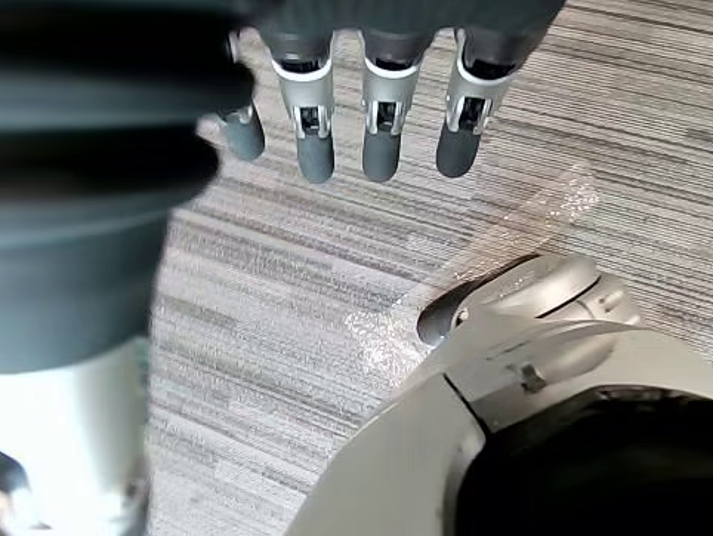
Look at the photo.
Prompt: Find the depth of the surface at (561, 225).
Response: 53.3 cm

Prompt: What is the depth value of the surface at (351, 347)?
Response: 59.5 cm

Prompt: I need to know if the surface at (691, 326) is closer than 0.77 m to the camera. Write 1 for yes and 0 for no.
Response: 1

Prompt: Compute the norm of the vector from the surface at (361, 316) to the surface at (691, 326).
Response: 38.0 cm

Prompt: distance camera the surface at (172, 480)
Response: 66.3 cm

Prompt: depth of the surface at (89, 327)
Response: 7.8 cm

